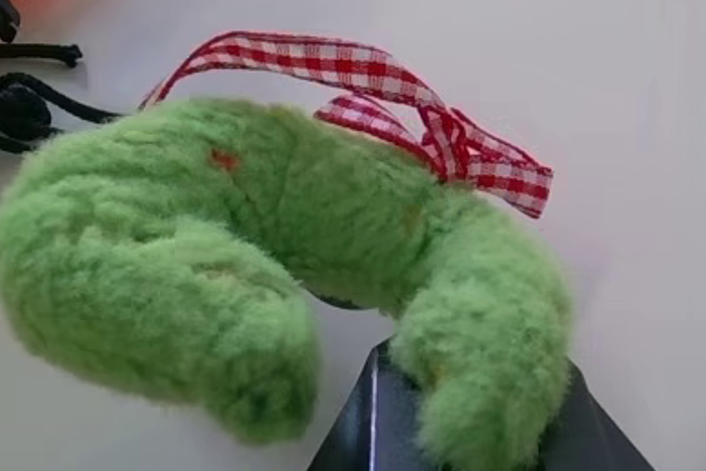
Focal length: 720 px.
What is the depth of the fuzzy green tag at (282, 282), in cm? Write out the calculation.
Real size ≈ 6.1 cm
Endpoints: (20, 166), (561, 405)
Size in the image = √((561 - 20)² + (405 - 166)²) = 591 px
Distance from the camera = focal length · real size / size in the image = 720 · 6.1 / 591 = 7.4 cm
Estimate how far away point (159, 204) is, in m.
0.079
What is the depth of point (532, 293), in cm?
7.5
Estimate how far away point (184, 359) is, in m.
0.067
